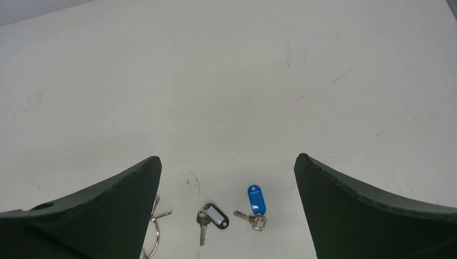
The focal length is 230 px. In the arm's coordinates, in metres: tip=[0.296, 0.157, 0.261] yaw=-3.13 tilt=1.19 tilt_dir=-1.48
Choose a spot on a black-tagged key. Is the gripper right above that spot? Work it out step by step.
Black-tagged key: pixel (215, 217)
Spot straight below the gripper: (256, 186)
Error right in the picture ≈ -0.067 m
Error up in the picture ≈ -0.048 m
Picture right, in the arm's axes = (cos(yaw), sin(yaw)) = (cos(-3.13), sin(-3.13)) = (-1.000, -0.012)
Picture up, in the arm's axes = (-sin(yaw), cos(yaw)) = (0.012, -1.000)
Move = error right × picture right + error up × picture up = -0.067 × (-1.000, -0.012) + (-0.048) × (0.012, -1.000) = (0.066, 0.049) m
Target = tip + move = (0.296, 0.157) + (0.066, 0.049) = (0.362, 0.206) m
Distance to move = √(0.066² + 0.049²) = 0.082 m
Lined up (within 0.02 m)? 0.082 ≥ 0.02, so no
